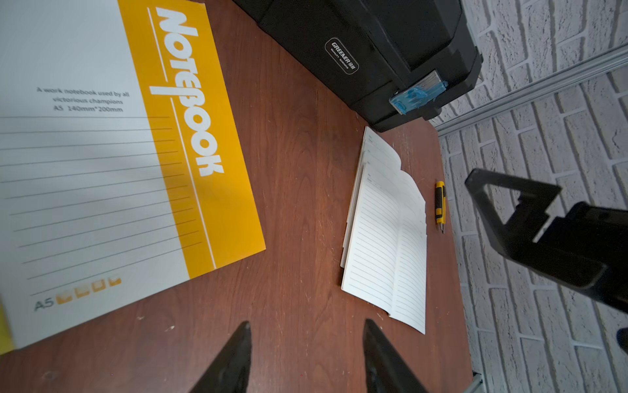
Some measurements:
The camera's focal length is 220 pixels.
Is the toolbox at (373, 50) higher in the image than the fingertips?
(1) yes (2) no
1
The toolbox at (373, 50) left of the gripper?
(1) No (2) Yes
1
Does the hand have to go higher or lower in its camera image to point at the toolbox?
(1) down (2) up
2
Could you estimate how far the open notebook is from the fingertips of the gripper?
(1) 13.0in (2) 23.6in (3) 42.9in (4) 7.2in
1
